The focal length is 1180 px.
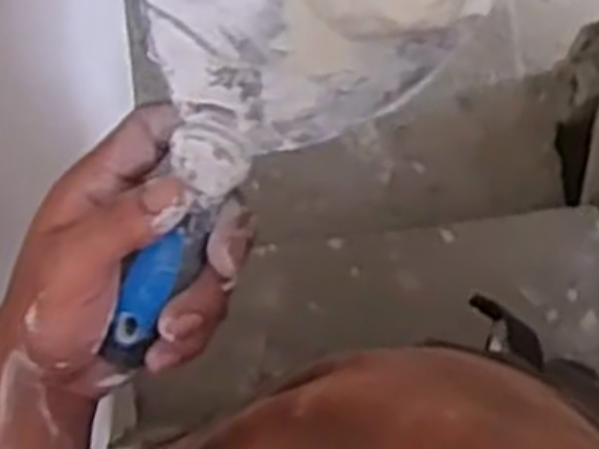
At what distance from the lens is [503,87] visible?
203.4 centimetres

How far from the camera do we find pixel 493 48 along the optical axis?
2.238 meters

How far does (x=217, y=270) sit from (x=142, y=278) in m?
0.034

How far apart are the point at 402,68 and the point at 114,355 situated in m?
0.174

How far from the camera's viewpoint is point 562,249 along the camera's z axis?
1.753 m

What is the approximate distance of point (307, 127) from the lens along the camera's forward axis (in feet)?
1.581

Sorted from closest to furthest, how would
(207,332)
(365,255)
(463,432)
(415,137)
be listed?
(463,432) < (207,332) < (365,255) < (415,137)

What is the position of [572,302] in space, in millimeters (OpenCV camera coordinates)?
(397, 114, 1768)

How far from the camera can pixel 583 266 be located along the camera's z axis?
175.8 centimetres

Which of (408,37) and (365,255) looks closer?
(408,37)

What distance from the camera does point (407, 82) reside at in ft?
1.554

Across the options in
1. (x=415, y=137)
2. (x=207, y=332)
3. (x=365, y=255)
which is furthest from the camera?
(x=415, y=137)

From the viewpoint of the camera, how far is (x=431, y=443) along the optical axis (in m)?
0.452

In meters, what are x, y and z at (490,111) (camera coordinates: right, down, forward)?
(0.318, -0.189, 2.018)

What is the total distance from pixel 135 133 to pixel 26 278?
0.076 meters

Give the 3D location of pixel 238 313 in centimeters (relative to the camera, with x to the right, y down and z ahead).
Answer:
(-9.0, 13.2, 174.5)

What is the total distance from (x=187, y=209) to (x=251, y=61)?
65 millimetres

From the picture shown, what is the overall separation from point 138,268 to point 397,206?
5.107 feet

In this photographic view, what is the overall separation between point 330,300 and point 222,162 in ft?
4.010

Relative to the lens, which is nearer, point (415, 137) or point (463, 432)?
point (463, 432)

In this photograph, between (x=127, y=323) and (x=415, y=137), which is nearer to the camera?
(x=127, y=323)

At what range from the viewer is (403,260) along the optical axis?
67.93 inches

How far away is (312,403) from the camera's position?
529 mm
